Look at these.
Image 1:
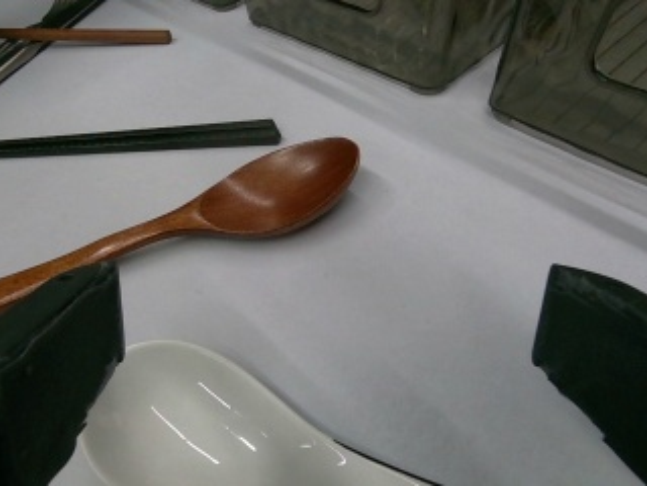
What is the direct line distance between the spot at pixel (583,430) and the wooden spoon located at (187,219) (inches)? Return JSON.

{"estimate_in": 5.5}

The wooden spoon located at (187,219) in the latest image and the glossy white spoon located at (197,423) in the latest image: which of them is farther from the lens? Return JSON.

{"estimate": "wooden spoon"}

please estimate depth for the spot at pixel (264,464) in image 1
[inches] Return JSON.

{"estimate_in": 4.3}

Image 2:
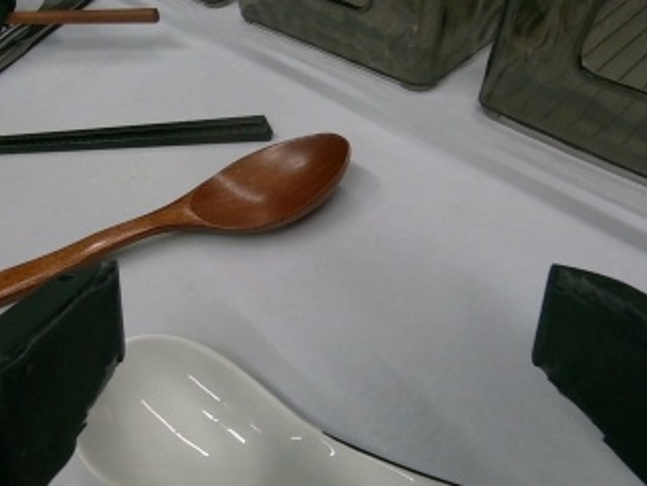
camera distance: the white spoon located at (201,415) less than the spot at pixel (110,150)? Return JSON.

{"estimate": true}

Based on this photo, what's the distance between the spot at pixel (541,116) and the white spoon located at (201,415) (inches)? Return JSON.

{"estimate_in": 6.8}

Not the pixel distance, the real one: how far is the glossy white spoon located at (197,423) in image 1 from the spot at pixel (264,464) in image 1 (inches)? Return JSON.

{"estimate_in": 0.9}

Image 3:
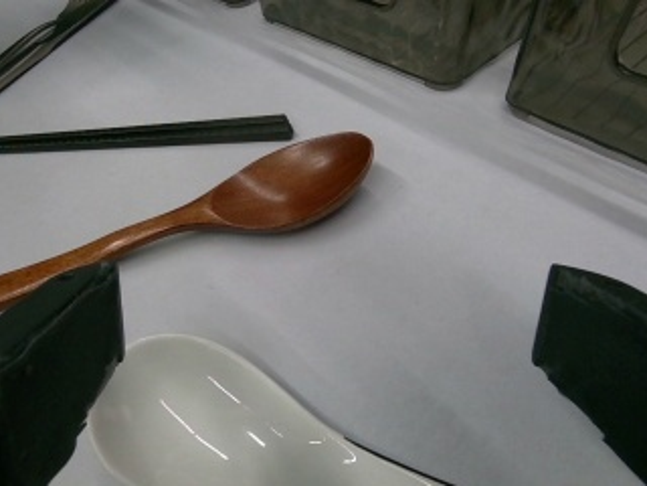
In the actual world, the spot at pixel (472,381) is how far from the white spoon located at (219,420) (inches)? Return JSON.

{"estimate_in": 2.8}

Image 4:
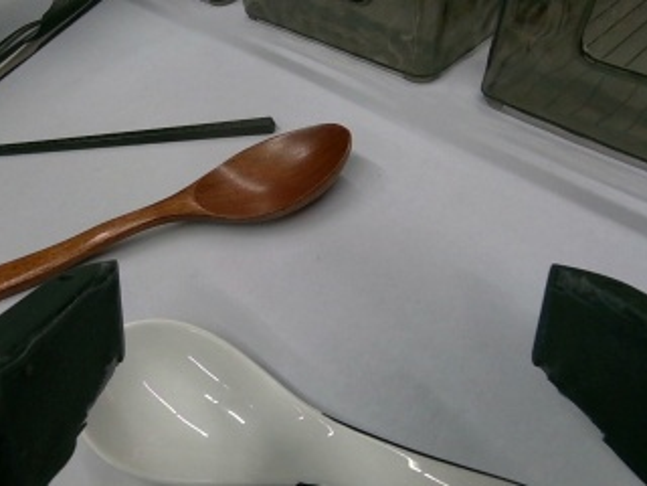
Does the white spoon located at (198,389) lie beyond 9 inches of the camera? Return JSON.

{"estimate": false}

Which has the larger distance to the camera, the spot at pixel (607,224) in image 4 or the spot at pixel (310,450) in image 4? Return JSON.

{"estimate": "spot at pixel (607,224) in image 4"}

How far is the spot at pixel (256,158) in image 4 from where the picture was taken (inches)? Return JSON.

{"estimate_in": 6.9}

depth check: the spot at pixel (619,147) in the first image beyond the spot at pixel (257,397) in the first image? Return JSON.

{"estimate": true}

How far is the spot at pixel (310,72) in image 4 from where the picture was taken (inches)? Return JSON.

{"estimate_in": 9.4}

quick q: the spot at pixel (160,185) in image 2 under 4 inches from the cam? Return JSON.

{"estimate": false}

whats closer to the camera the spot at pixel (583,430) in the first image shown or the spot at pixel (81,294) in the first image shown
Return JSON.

{"estimate": "spot at pixel (81,294) in the first image shown"}

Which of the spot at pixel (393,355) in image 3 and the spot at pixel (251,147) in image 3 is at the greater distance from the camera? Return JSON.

{"estimate": "spot at pixel (251,147) in image 3"}

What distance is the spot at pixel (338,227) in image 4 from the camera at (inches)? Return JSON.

{"estimate_in": 6.7}

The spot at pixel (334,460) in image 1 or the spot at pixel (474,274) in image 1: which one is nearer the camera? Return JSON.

{"estimate": "spot at pixel (334,460) in image 1"}

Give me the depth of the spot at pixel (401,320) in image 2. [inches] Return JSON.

{"estimate_in": 5.7}

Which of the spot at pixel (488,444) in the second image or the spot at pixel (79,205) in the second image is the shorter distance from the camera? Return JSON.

{"estimate": "spot at pixel (488,444) in the second image"}

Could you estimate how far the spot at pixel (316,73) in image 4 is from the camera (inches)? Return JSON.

{"estimate_in": 9.3}

